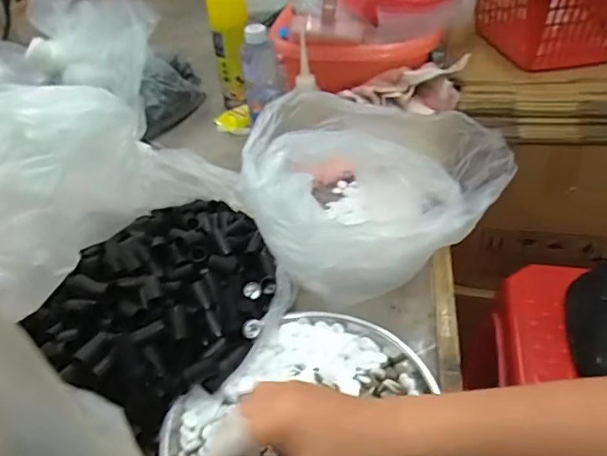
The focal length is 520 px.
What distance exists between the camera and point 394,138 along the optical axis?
59.0 cm

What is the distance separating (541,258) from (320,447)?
2.397 ft

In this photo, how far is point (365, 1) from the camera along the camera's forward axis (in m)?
0.782

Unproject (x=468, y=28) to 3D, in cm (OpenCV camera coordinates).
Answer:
(28.2, -34.2, 88.9)

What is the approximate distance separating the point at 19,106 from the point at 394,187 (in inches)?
15.99

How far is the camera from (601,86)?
2.411 feet

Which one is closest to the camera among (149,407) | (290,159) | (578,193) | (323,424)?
(323,424)

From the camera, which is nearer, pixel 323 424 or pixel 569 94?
pixel 323 424

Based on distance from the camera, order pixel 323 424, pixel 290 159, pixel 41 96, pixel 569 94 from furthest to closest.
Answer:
pixel 569 94 > pixel 290 159 > pixel 41 96 > pixel 323 424

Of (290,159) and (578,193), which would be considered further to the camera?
(578,193)

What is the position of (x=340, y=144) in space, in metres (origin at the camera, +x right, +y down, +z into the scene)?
(0.043, -0.096, 0.597)

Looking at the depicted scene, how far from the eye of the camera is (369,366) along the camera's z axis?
0.475 meters

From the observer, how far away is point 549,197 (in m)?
0.833

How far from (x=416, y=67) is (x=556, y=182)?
0.922 feet

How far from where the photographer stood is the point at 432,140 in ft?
1.931

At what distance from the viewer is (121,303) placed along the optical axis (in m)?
0.491

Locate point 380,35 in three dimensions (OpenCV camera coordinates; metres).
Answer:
(0.121, -0.304, 0.819)

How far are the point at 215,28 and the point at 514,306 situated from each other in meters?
0.639

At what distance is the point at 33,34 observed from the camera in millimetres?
839

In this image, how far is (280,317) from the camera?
0.511 m

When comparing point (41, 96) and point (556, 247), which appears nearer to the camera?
point (41, 96)

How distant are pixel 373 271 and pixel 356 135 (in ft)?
0.534

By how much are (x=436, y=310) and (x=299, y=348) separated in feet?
0.507
